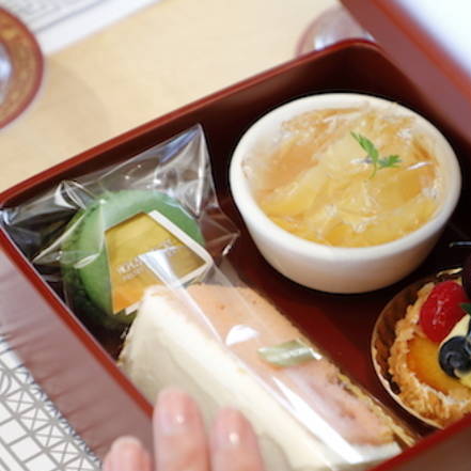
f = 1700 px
Tell me the distance from the camera to the mint leaf garnish at (375,154). (in m) Tell me briefly.
Answer:
It's 0.565m away.
Please report the distance between the lens and the tart crust. (in m) Tell me briefly.
Answer:
About 0.533m.
What's the camera depth reading for the white ceramic ramekin (m)? Tell me briefly.
Answer:
The camera is 0.552m from the white ceramic ramekin.
Work out which of the spot at (2,268) and the spot at (219,14) is closer to the camera. Tell me briefly.
Answer:
The nearer one is the spot at (2,268).
What's the z-distance of the spot at (75,460) from the camera (m)? Tell me briefly.
Answer:
0.543m, roughly.
If you stretched a string from the mint leaf garnish at (375,154) straight to the tart crust at (451,391), how long would it be (m)? Tell me briefly.
Answer:
0.087m or so.
